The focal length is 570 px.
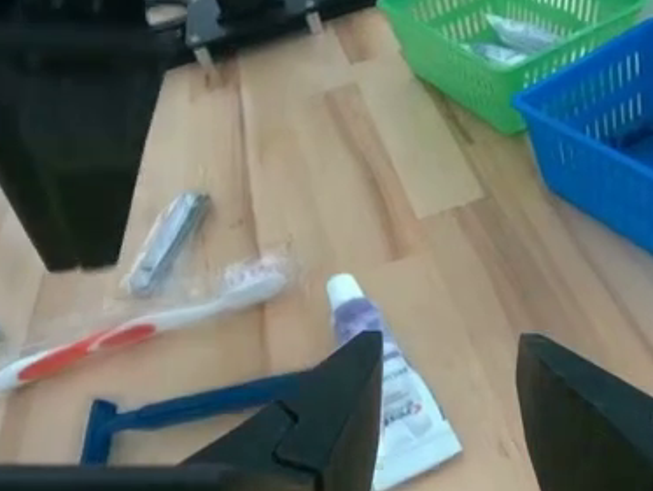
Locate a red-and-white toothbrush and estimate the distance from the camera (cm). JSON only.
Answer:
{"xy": [133, 335], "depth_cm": 30.9}

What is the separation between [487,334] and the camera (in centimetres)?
25.1

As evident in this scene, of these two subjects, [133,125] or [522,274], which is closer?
[133,125]

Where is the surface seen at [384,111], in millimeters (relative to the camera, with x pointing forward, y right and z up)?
(408, 42, 96)

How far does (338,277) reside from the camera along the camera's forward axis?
27.7 centimetres

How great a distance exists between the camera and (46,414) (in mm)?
296

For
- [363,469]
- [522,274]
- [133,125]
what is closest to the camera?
[363,469]

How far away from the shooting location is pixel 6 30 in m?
0.167

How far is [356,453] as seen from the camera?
78 mm

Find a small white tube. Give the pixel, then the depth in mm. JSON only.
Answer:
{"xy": [396, 405], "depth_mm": 226}

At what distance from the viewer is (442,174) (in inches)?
13.40

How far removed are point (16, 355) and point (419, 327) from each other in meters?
0.222

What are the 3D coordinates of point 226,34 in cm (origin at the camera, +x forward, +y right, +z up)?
(52.8, -8.7, 18.8)

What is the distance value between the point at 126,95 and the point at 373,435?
146 mm

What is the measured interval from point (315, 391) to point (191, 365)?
225 millimetres

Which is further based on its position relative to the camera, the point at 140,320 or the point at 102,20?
the point at 140,320

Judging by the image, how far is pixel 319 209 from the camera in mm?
348

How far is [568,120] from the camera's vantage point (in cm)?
29.5

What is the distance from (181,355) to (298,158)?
0.159m
